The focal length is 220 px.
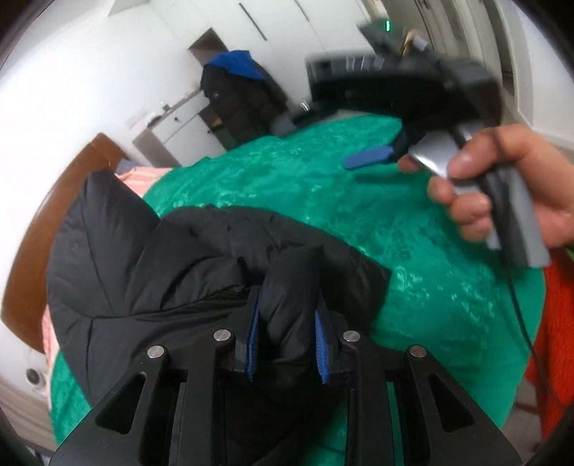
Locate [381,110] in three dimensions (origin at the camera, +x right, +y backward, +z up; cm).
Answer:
(8.3, -15.5, 10.8)

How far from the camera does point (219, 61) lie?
3.995 ft

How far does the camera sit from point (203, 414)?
1.61 inches

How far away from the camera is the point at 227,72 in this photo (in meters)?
1.279

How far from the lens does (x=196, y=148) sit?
1.644 meters

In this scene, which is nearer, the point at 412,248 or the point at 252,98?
the point at 412,248

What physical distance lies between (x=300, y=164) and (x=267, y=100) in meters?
1.546

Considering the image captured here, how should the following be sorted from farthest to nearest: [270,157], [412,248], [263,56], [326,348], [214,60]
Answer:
[263,56], [214,60], [270,157], [412,248], [326,348]

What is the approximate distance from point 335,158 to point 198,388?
1.204ft

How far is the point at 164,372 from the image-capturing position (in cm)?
5.6

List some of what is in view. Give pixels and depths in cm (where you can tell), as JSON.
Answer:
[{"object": "bed", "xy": [413, 251], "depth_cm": 21.2}, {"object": "black jacket", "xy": [151, 272]}]

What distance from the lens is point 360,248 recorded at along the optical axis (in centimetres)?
24.0

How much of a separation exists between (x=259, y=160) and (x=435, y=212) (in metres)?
0.363

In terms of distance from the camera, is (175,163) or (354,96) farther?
(175,163)

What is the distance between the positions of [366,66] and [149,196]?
3.479 feet

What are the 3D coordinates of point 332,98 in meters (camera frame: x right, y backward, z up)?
(0.038, -0.148, 0.109)

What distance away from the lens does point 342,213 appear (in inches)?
11.07

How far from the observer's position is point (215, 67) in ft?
3.975
